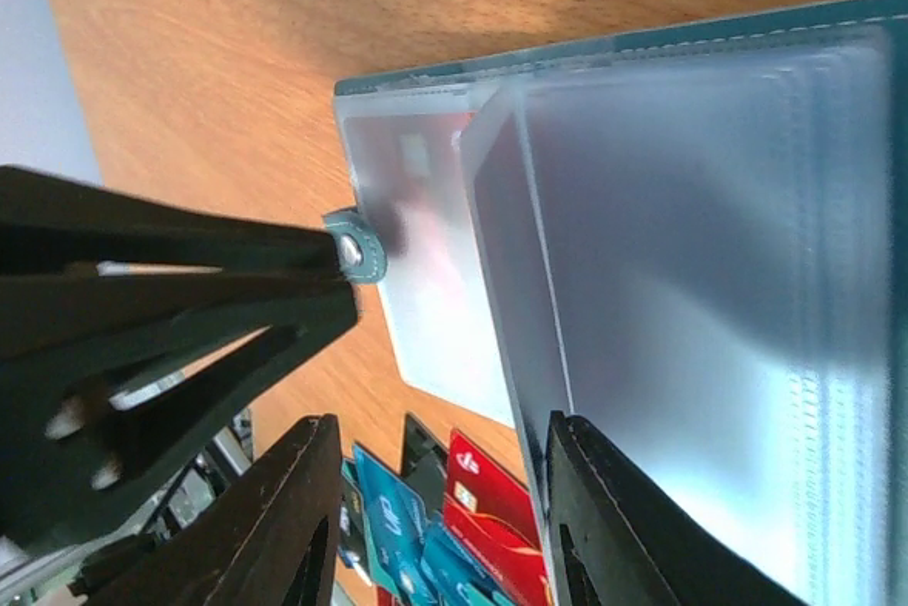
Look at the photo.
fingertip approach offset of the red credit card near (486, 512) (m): 0.078
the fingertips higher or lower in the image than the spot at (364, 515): higher
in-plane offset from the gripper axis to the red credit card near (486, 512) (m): right by 0.015 and down by 0.111
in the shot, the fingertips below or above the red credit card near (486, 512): above
